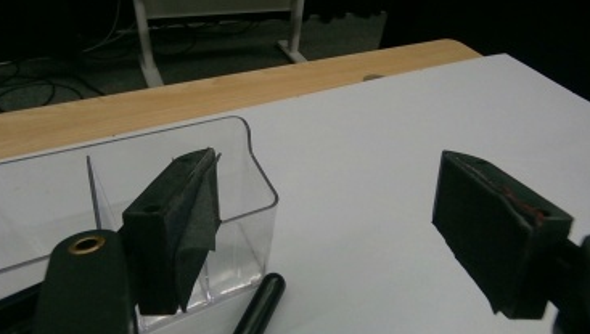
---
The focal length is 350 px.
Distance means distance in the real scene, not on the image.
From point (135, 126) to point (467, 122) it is 15.0 inches.
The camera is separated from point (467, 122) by 16.4 inches.
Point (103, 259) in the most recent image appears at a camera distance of 2.4 inches.
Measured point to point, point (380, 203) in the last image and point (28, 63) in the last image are 72.6 inches apart.
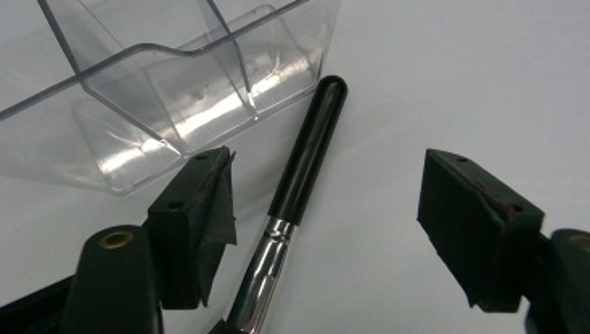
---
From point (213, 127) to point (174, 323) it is 3.7 inches.
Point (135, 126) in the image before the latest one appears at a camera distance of 14.6 inches.
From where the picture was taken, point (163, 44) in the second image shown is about 7.5 inches away.
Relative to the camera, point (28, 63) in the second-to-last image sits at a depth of 60.7 inches.
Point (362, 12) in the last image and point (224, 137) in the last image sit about 4.2 inches from each other.
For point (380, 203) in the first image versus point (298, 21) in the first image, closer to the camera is point (380, 203) in the first image.
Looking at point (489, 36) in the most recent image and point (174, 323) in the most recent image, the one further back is point (489, 36) in the most recent image.
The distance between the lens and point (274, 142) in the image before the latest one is 13.7 inches.
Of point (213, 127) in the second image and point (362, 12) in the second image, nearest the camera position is point (213, 127) in the second image.
